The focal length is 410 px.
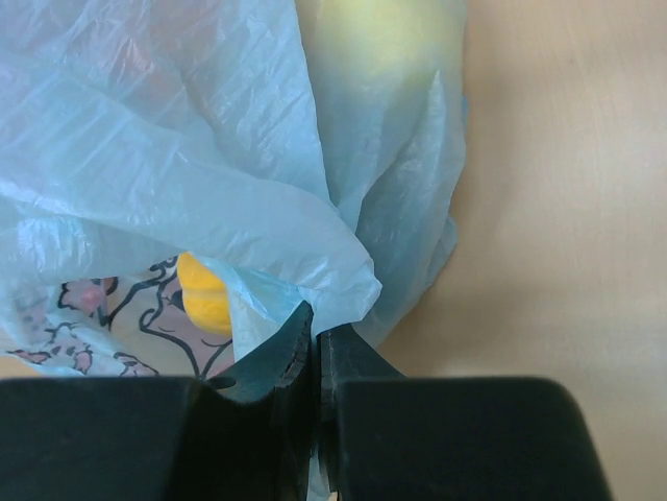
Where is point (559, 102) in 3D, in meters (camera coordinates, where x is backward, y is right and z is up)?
(-0.184, 0.101, 0.068)

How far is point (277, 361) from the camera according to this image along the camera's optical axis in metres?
0.088

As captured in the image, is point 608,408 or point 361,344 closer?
point 361,344

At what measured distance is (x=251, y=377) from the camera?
0.079 metres

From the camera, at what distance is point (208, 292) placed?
0.195m

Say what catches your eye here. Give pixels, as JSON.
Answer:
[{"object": "bag", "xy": [262, 199]}]

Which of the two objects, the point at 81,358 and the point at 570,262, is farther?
the point at 81,358

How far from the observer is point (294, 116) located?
15.3 cm

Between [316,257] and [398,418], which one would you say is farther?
[316,257]

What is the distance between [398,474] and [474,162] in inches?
7.54

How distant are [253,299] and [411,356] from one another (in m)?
0.104

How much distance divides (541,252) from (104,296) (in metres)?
0.277

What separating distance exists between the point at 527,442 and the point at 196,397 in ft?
0.085

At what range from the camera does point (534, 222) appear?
0.188 m

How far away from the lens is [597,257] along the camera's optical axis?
17.7 centimetres

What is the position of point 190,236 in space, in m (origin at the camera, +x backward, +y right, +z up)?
(-0.121, -0.043, 0.005)

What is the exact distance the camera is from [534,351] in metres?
0.188

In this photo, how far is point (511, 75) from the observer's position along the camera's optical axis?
19.3 centimetres
